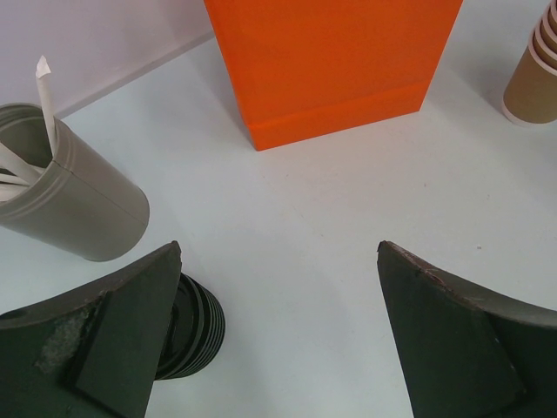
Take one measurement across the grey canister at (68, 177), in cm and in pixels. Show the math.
Actual span ≈ 10.2 cm
Edges: (44, 242), (83, 141)
Span in the image = √((83 − 44)² + (242 − 141)²) = 108 px
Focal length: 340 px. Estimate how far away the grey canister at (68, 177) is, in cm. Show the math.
Distance from the camera = focal length × actual span / span in the image = 340 × 10.2 / 108 = 32.1 cm
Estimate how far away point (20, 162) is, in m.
0.26
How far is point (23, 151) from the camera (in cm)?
32.4
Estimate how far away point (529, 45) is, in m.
0.34
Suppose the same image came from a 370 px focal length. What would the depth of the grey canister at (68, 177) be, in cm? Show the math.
Distance from the camera = focal length × actual span / span in the image = 370 × 10.2 / 108 = 34.9 cm
